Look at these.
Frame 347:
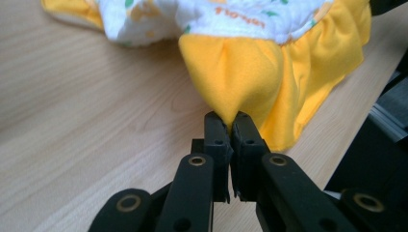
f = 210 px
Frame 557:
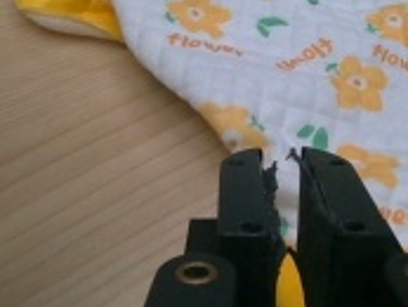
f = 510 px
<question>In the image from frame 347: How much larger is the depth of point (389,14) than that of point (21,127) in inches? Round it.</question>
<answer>The extra depth of point (389,14) over point (21,127) is 7 in.</answer>
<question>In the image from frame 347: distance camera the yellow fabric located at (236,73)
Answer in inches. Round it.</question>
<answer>The yellow fabric located at (236,73) appears at a camera distance of 4 in.</answer>
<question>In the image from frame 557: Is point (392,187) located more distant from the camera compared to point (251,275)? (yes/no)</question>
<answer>Yes</answer>
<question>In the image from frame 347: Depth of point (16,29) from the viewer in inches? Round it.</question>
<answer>Point (16,29) is at a depth of 7 in.</answer>
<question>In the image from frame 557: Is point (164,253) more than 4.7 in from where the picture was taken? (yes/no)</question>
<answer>Yes</answer>
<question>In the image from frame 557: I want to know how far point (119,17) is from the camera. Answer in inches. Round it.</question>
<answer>In camera coordinates, point (119,17) has a depth of 9 in.</answer>
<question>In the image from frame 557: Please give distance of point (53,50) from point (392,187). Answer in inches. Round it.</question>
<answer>As the crow flies, point (53,50) to point (392,187) is 6 in.</answer>
